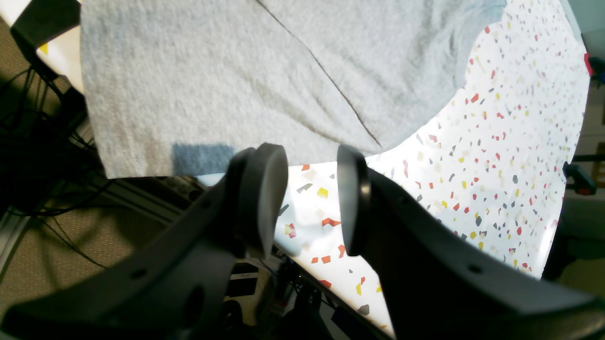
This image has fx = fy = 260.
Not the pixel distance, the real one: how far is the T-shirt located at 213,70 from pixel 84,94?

8.3 centimeters.

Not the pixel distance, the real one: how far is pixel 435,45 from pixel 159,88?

31.5 centimeters.

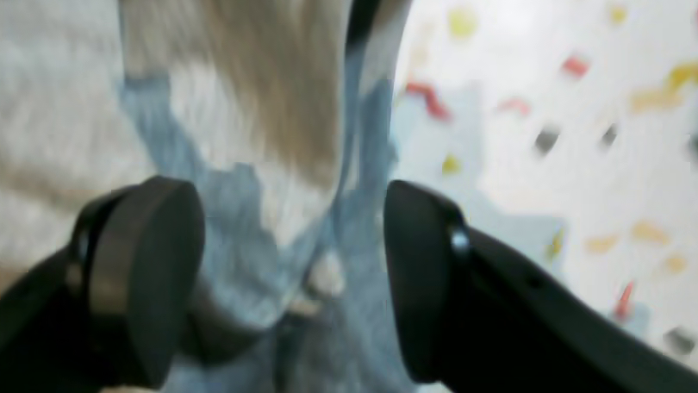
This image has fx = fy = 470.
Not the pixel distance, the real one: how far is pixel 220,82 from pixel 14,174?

8.4 centimeters.

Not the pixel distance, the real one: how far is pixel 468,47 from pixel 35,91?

16.2 centimeters.

